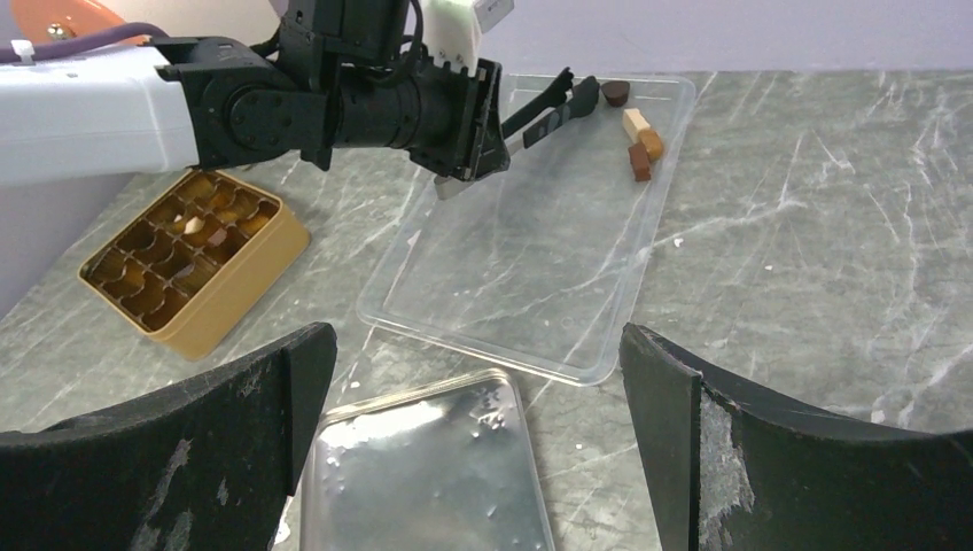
Question: How far in front of the end effector tip, along its axis, is the silver metal tray at (420, 482)?
Answer: 1.6 inches

Question: Identify whether the lid at (505, 281) is left or right of the gripper in the image.
Answer: right

Question: what's the forward distance to the lid at (505, 281) from the fingertips along the tool axis
Answer: 8.4 inches

Question: how much to nudge the hand left or right for the silver metal tray at (420, 482)
Answer: left 2.0 inches

